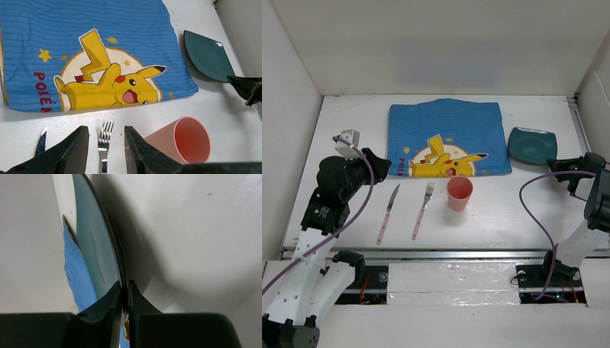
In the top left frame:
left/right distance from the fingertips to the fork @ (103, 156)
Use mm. 12 millimetres left
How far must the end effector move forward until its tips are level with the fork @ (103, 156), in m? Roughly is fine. 0.09 metres
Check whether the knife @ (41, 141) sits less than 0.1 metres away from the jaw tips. no
